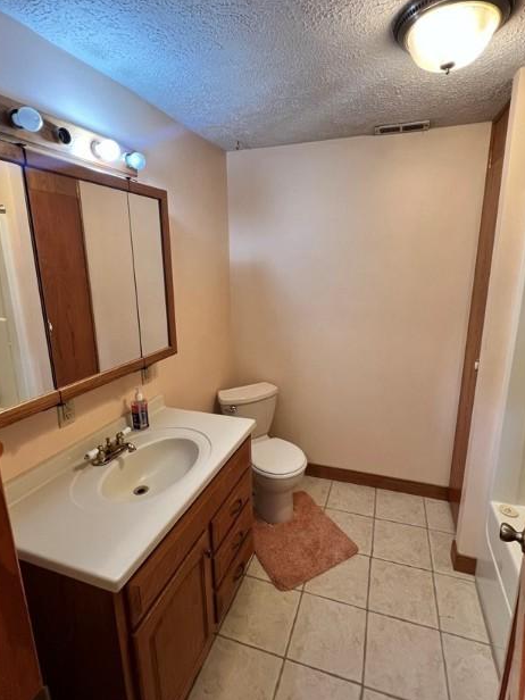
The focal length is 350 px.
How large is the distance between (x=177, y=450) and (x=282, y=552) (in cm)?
96

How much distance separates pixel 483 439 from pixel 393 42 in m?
1.69

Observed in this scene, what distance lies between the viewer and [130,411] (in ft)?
5.36

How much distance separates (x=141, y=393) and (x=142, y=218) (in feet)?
2.60

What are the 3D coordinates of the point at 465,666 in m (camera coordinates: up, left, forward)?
(-1.28, -0.83, 1.44)

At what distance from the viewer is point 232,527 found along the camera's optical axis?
1564mm

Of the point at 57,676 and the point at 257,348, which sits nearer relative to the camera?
the point at 57,676

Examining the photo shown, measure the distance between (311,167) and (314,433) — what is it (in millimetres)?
1786

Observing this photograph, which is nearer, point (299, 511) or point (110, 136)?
point (110, 136)

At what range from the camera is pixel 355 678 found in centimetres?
141

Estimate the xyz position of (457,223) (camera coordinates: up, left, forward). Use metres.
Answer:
(0.72, -1.11, 1.94)

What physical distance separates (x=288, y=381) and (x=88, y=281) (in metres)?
1.53

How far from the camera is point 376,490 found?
2497 mm

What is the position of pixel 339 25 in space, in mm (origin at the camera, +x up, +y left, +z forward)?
(1013, -241, 1063)

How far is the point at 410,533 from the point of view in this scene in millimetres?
2116

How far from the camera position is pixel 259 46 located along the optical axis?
1176 mm

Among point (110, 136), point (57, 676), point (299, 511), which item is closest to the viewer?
point (57, 676)

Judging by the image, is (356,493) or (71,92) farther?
(356,493)

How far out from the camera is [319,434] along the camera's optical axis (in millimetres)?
2554

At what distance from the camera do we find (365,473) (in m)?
2.52

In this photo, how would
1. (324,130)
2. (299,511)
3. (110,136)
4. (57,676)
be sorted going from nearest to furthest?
(57,676)
(110,136)
(324,130)
(299,511)

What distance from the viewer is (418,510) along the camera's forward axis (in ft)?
7.50

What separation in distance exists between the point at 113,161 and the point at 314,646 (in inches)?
86.1
